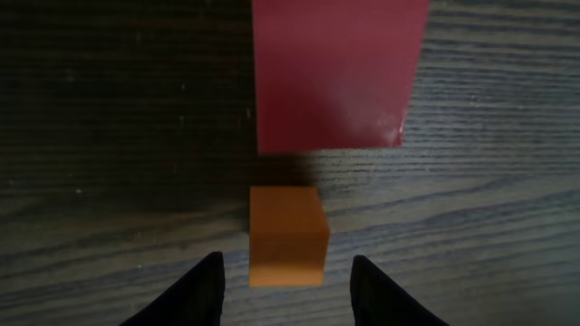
| the orange cube actual length | 35 mm |
| gripper opening for the orange cube | 24 mm |
| range to the orange cube | 89 mm |
